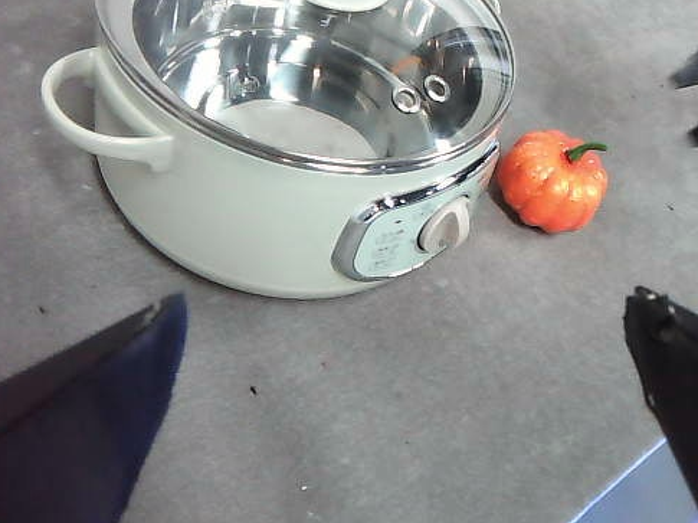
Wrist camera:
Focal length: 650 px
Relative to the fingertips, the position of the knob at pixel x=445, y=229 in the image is higher.
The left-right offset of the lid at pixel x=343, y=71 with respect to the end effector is 5.0cm to the left.
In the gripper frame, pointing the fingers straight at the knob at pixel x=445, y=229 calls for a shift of 2.0cm to the right and 8.2cm down.
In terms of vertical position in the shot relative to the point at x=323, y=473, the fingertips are further up.
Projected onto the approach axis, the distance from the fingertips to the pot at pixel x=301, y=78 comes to 38.1cm.
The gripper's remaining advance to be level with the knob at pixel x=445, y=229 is 21.7cm.
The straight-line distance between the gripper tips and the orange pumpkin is 36.5cm.
